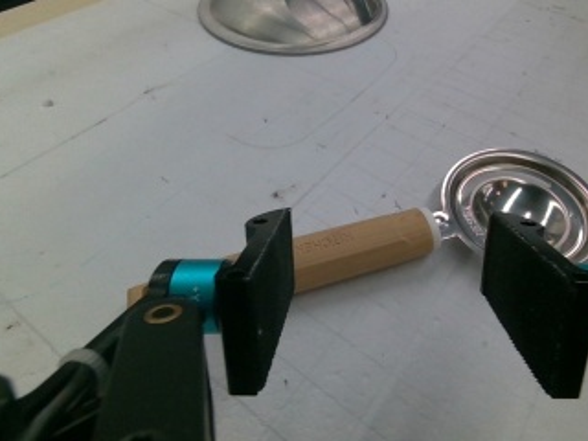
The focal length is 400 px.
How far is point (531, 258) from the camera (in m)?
0.083
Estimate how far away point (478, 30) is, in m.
0.312
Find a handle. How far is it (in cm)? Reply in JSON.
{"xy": [357, 248], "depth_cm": 15.8}
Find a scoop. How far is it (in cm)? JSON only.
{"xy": [509, 180], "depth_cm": 19.4}
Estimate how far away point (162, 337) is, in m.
0.062
